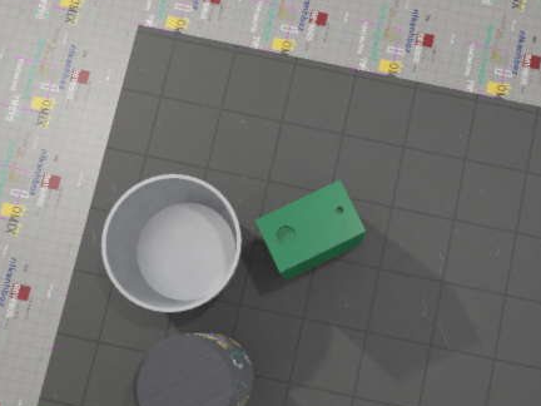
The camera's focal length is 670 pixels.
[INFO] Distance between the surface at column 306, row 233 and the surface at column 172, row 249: 140 mm
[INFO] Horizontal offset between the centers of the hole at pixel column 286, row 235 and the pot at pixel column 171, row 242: 92 mm
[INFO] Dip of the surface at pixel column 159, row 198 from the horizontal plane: 80 degrees
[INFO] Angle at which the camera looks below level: 78 degrees
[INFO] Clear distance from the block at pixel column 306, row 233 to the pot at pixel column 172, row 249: 14 mm
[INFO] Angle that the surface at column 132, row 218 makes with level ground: 80 degrees
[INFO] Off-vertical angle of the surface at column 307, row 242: 90 degrees
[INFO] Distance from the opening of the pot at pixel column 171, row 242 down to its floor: 58 mm
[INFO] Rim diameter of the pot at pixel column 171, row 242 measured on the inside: 104 mm
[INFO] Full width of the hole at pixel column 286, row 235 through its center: 15 mm
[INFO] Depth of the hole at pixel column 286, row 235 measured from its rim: 4 mm
